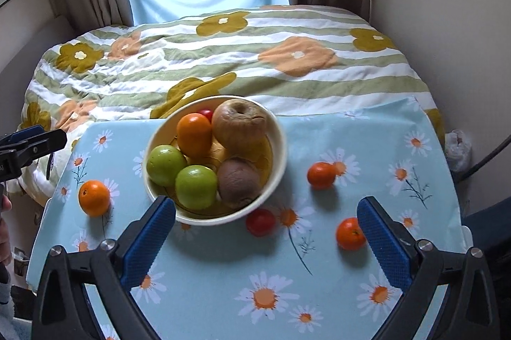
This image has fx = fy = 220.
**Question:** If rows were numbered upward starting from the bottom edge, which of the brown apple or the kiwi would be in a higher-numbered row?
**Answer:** the brown apple

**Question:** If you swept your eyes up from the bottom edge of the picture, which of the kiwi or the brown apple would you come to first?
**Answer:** the kiwi

